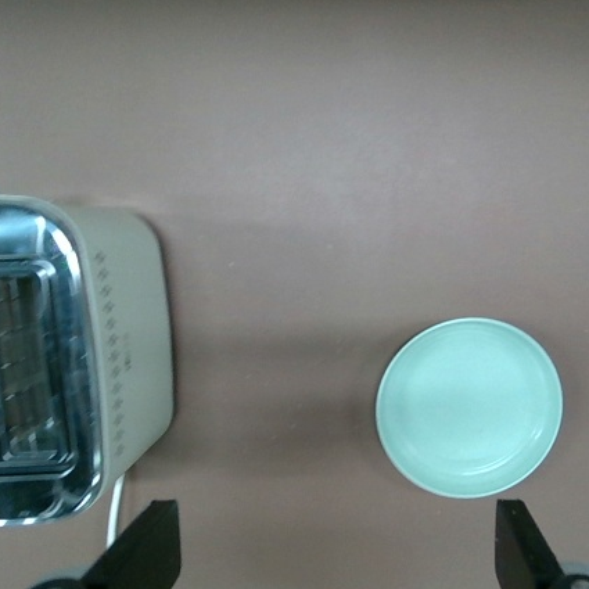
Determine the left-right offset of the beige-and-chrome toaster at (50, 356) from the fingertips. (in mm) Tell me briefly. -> 230 mm to the left.
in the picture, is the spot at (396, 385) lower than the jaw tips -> No.
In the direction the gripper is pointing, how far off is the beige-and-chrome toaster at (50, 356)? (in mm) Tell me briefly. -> Something like 232 mm.
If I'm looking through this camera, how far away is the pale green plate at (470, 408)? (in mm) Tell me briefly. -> That's 591 mm.
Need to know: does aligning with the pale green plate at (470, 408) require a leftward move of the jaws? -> No
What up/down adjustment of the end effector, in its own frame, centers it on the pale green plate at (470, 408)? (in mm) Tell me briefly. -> Shift 85 mm down.
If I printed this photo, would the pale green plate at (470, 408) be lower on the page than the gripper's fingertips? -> No.
